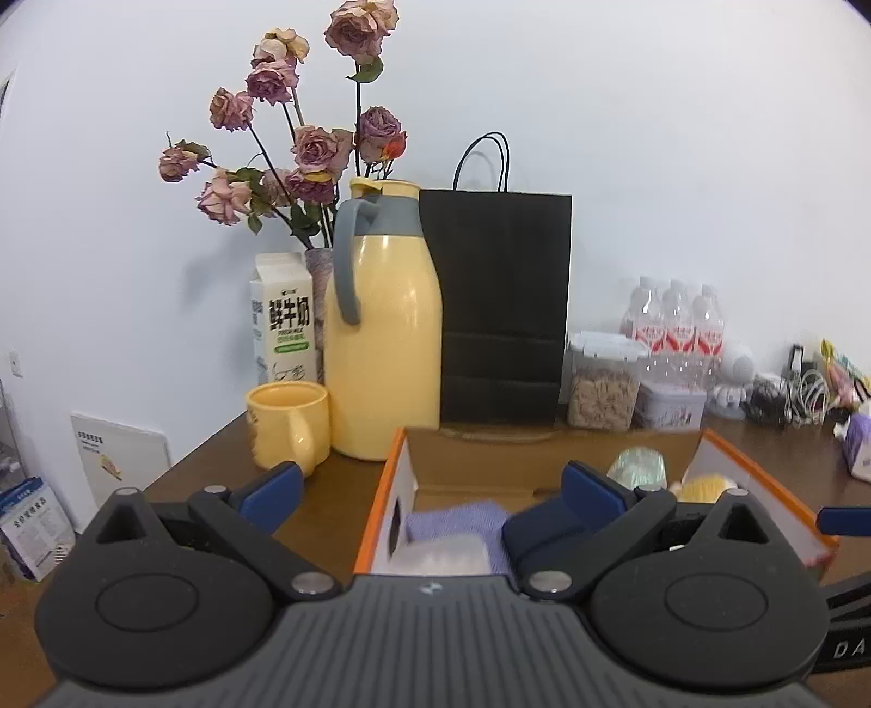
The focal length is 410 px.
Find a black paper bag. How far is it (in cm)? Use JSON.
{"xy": [497, 246], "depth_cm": 53.7}
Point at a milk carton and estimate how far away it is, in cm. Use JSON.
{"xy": [282, 300], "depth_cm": 51.0}
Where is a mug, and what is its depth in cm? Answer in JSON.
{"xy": [288, 414], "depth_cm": 39.5}
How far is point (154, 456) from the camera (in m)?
0.81
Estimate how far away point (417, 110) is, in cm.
59.4
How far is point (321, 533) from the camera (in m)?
0.32
